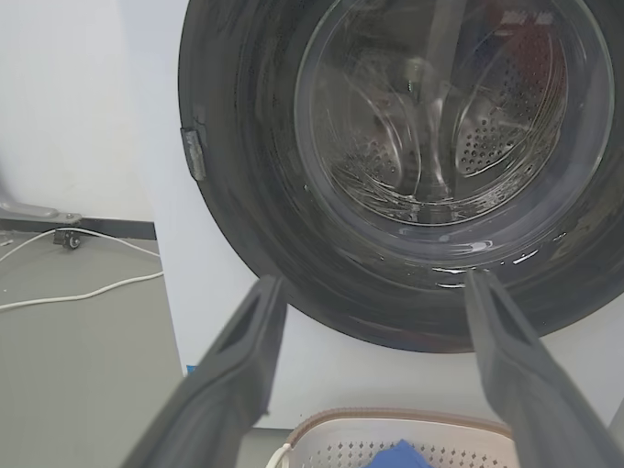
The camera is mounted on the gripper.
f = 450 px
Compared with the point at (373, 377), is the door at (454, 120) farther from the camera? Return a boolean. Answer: False
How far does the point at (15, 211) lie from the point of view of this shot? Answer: Roughly 122.9 centimeters
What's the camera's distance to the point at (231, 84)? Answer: Roughly 41.7 centimeters
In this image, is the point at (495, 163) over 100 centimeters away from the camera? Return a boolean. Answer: False
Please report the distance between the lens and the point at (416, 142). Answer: Roughly 48.5 centimeters
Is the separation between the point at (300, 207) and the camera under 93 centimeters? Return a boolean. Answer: True
